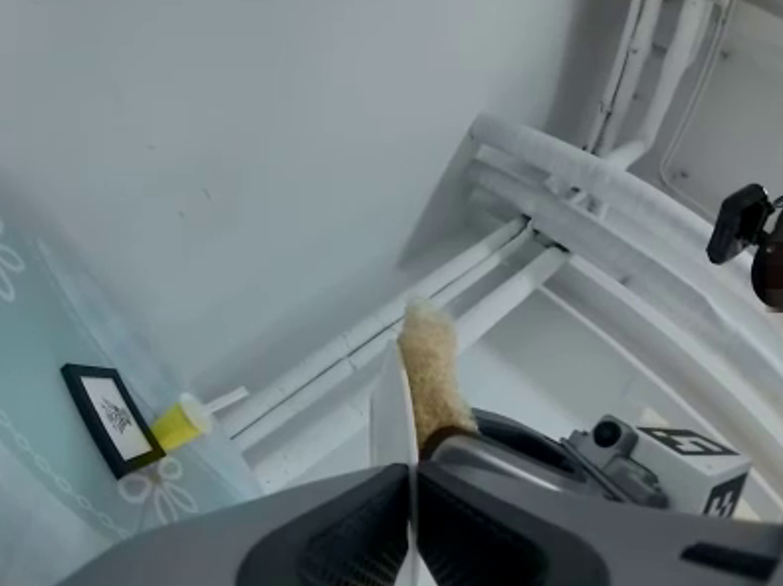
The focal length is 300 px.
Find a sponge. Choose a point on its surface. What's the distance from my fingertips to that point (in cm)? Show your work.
Where the fingertips would meet: at (419, 456), depth ≈ 11.0 cm
Sponge: at (429, 339), depth ≈ 12.8 cm
Forward = object depth - fingertip depth = 12.8 - 11.0 = 1.8 cm
Right of the fingertips ≈ 0.5 cm
Down from the fingertips ≈ -4.4 cm
Distance = sqrt(forward^2 + right^2 + down^2) = sqrt(1.8^2 + 0.5^2 + (-4.4)^2) = 4.8 cm
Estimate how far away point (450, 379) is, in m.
0.125
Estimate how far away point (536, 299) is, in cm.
117.8
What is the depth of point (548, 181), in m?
1.097
